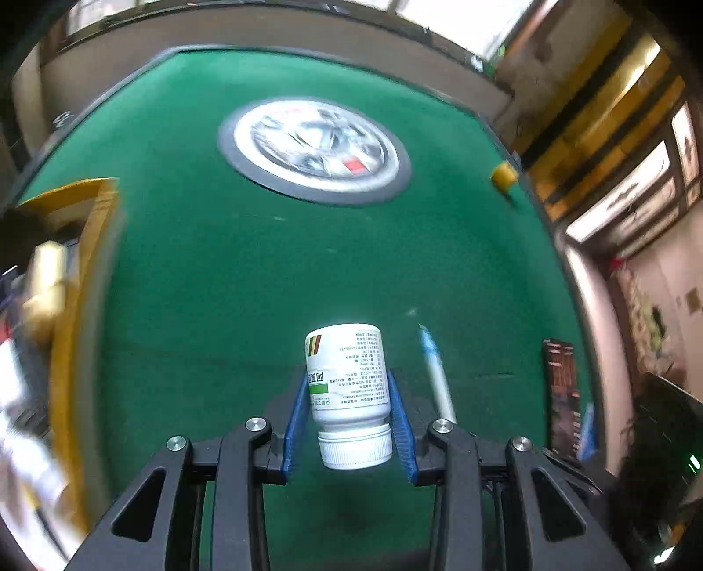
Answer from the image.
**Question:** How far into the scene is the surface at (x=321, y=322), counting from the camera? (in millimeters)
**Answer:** 195

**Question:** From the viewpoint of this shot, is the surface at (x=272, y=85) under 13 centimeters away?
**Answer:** No.

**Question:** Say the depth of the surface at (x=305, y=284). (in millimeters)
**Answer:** 203

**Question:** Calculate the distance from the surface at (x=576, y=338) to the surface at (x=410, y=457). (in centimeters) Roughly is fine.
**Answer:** 41

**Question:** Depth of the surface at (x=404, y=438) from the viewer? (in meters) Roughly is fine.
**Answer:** 0.08

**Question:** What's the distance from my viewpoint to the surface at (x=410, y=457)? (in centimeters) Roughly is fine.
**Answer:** 7

